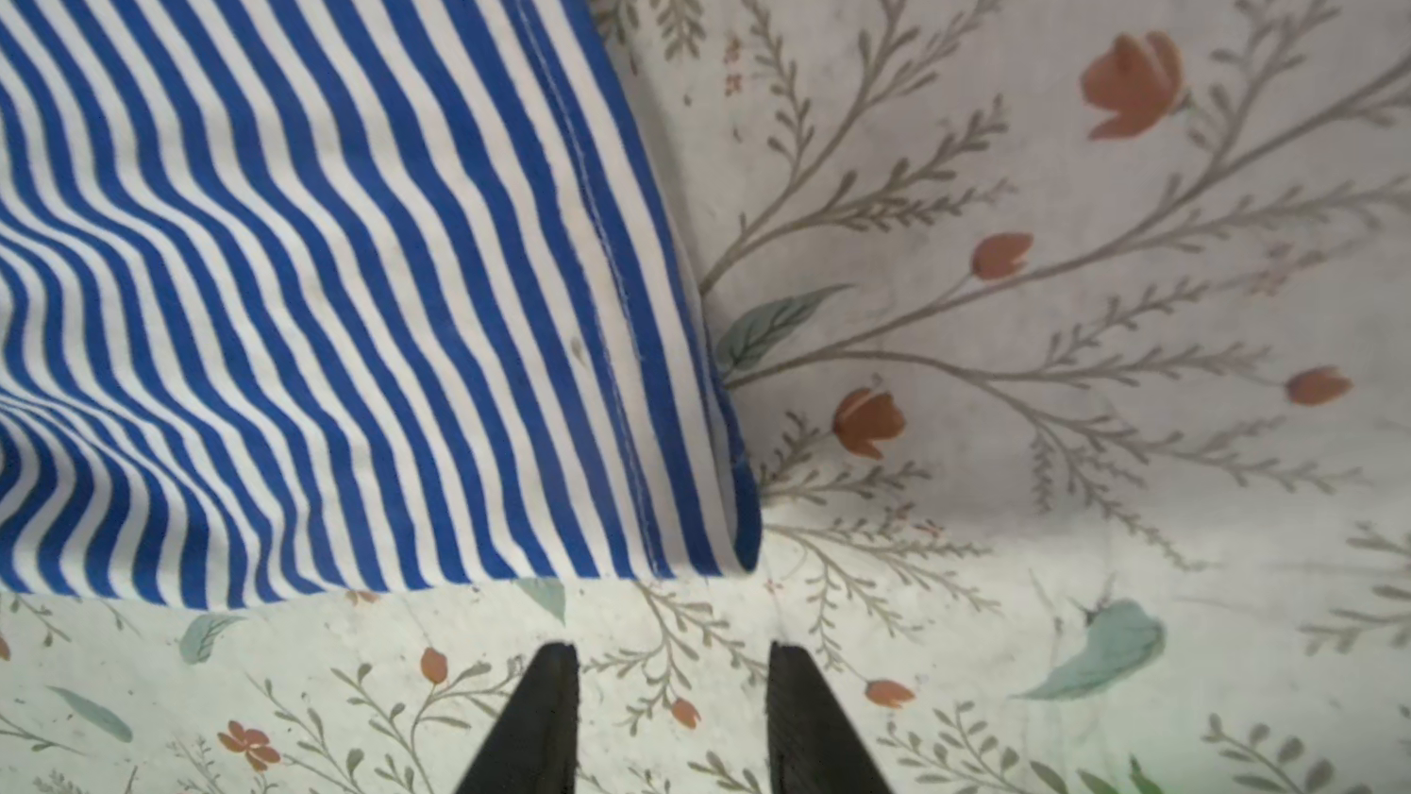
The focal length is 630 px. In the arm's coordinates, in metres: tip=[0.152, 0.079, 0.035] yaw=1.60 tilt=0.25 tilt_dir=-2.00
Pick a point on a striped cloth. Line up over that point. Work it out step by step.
Striped cloth: at (235, 310)
Going straight down, the gripper lands at: (702, 581)
Error right in the picture ≈ -0.094 m
Error up in the picture ≈ 0.040 m
Picture right, in the arm's axes = (cos(yaw), sin(yaw)) = (cos(1.60), sin(1.60)) = (-0.029, 1.000)
Picture up, in the arm's axes = (-sin(yaw), cos(yaw)) = (-1.000, -0.029)
Move = error right × picture right + error up × picture up = -0.094 × (-0.029, 1.000) + 0.040 × (-1.000, -0.029) = (-0.037, -0.095) m
Target = tip + move = (0.152, 0.079) + (-0.037, -0.095) = (0.115, -0.016) m
Distance to move = √((-0.037)² + (-0.095)²) = 0.102 m
Already lined up (within 0.02 m)? 0.102 ≥ 0.02, so no
